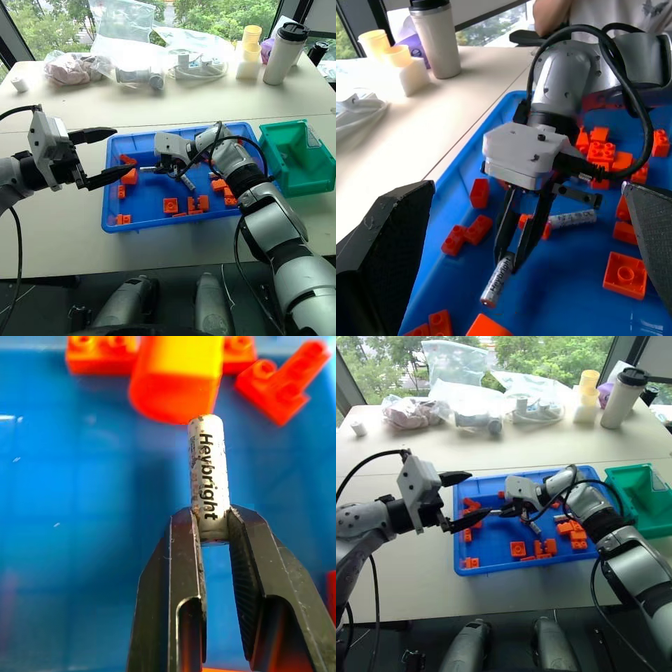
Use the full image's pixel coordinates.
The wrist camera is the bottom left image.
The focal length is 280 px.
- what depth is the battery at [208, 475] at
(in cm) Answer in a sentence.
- The battery at [208, 475] appears at a camera distance of 9.5 cm.
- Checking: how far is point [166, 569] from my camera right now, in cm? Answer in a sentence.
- The depth of point [166, 569] is 6.4 cm.
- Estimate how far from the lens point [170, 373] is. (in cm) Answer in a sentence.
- The distance from the camera to point [170, 373] is 9.5 cm.
